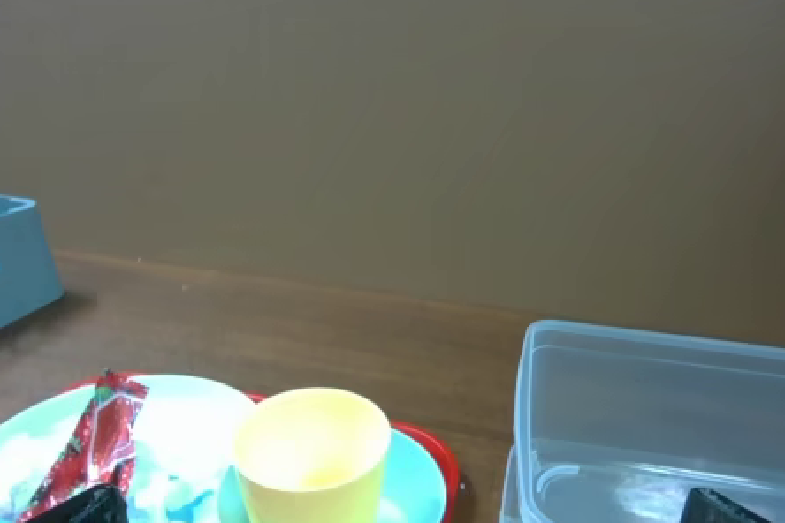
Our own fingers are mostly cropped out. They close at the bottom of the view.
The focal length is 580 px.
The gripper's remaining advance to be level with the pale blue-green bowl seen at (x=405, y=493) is 0.188 m.
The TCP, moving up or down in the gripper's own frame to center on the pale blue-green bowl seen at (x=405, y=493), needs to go 0.170 m down.
